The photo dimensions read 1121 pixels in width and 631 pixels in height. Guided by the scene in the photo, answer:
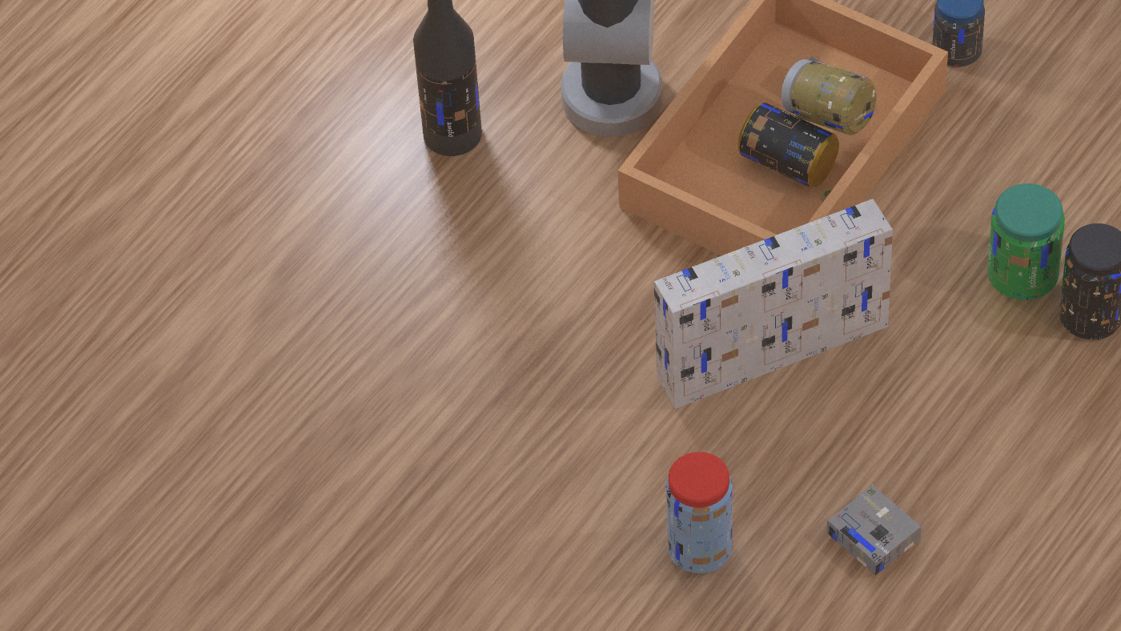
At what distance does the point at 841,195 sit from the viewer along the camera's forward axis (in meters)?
4.815

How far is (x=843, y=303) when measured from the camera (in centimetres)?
470.3

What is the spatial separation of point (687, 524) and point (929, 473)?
0.339 metres

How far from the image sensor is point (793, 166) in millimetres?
4875

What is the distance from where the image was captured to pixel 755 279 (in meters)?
4.589

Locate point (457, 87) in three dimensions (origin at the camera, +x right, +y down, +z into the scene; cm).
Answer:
(-12.9, -28.6, 486.8)

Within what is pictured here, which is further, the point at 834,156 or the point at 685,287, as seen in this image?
the point at 834,156

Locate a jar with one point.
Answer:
(1092, 283)

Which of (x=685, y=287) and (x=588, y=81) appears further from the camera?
(x=588, y=81)

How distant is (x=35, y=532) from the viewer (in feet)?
15.256

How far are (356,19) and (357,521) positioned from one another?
79.6 cm

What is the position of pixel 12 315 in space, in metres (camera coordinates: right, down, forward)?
(-0.685, 0.001, 4.847)

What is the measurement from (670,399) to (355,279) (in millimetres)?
440

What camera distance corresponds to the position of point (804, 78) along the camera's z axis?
4865 millimetres

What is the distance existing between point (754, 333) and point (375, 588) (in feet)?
1.807

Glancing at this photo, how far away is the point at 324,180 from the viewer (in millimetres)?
4957

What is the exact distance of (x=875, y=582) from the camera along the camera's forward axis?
4.562m
